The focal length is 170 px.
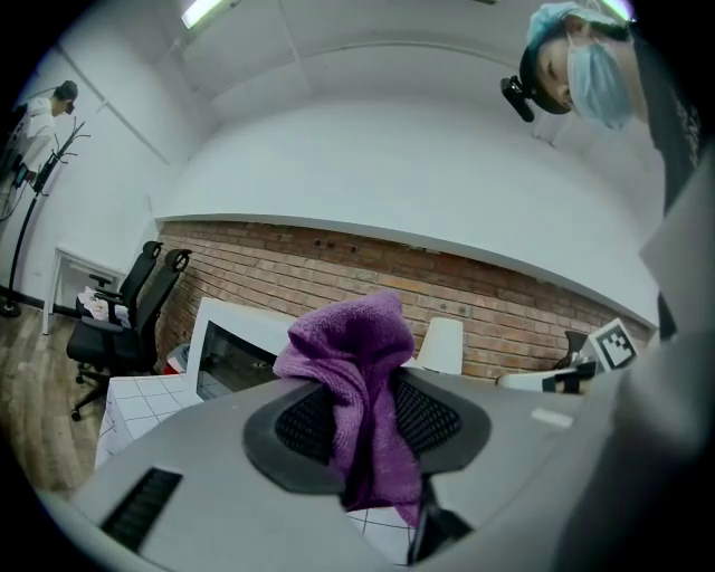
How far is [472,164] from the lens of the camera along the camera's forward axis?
27.41 inches

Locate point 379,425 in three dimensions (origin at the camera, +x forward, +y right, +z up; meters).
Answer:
(0.089, 0.012, -0.089)

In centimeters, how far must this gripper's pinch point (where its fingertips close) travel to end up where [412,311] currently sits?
61.8

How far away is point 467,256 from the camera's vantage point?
0.659 meters

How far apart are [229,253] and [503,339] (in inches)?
61.96

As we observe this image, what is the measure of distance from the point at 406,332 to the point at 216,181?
5.697 feet

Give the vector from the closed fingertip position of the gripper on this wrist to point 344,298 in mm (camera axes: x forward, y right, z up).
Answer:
(632, -80, -10)

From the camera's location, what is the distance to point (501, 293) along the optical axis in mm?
649

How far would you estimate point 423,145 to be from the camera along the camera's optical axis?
0.771 meters

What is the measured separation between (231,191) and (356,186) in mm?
892

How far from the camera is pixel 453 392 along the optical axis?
0.210 ft

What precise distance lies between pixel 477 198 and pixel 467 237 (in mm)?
240

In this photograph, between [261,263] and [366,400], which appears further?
[261,263]

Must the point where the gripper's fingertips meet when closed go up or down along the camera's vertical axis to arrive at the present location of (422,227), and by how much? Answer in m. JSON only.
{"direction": "up", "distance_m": 0.281}

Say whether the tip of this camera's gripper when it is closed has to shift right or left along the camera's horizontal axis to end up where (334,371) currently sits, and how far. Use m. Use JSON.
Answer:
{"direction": "left", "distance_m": 0.023}

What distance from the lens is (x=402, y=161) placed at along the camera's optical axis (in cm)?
74.8

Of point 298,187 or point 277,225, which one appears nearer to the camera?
point 298,187

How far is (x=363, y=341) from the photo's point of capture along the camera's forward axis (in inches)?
3.83

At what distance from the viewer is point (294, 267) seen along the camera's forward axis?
32.27 inches

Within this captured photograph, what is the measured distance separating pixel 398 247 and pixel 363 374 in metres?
0.735

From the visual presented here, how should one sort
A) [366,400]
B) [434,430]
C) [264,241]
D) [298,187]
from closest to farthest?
[434,430] < [366,400] < [298,187] < [264,241]

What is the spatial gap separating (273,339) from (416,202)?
0.716 m

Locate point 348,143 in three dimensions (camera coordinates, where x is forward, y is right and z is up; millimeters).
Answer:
(847, -78, 854)

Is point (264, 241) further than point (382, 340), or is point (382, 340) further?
point (264, 241)

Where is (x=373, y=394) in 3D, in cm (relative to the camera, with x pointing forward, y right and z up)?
(9.5, 0.8, -7.0)

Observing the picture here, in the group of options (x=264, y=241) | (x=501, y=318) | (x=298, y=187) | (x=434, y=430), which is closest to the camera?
(x=434, y=430)

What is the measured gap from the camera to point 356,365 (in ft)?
0.315
